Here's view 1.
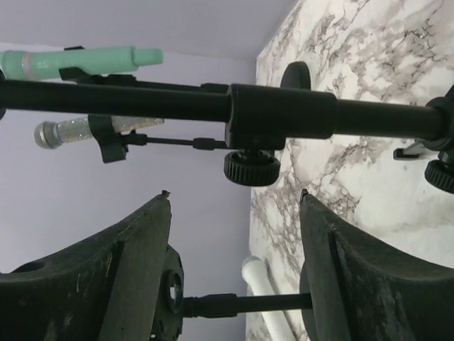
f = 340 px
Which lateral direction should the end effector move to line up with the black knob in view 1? right
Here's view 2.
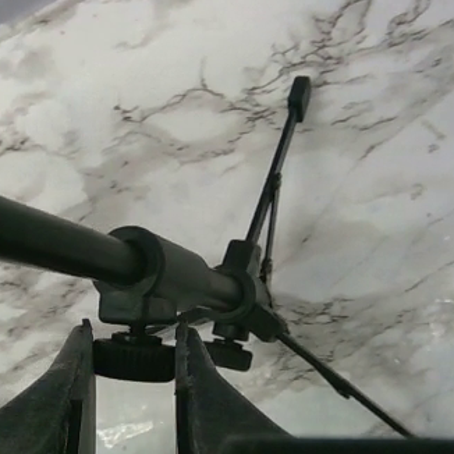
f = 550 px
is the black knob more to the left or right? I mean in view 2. left
